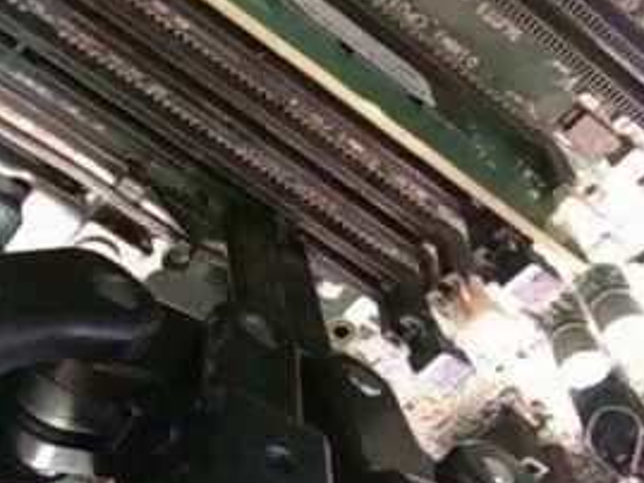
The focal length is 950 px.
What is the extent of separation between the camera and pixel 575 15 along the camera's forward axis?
0.434 ft

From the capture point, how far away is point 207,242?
157 millimetres

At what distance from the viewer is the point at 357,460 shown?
105 mm

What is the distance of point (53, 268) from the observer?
0.347ft

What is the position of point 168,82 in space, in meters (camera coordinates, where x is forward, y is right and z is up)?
(0.141, -0.023, 0.023)

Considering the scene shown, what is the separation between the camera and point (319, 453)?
3.77 inches

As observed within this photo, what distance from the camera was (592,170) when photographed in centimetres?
15.7

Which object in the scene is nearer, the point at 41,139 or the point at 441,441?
the point at 41,139

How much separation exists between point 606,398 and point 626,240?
3.2 centimetres

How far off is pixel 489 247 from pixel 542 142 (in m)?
0.018

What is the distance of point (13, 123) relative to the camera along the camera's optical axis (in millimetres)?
144

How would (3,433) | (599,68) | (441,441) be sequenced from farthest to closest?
(441,441)
(599,68)
(3,433)

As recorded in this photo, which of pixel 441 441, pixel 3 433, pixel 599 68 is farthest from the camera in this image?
pixel 441 441

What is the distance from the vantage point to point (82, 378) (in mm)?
104

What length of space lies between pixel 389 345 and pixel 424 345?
0.021 m

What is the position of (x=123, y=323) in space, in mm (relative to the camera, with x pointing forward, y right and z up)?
(105, -22, -9)

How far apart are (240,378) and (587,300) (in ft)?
0.276

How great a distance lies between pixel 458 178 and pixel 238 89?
3.5cm

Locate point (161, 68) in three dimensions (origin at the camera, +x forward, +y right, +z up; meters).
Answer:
(0.140, -0.024, 0.025)

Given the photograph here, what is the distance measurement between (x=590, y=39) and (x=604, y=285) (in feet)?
0.164

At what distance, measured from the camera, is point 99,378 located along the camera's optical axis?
10.6cm

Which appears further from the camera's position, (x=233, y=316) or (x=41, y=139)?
(x=41, y=139)

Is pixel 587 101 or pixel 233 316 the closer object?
pixel 233 316
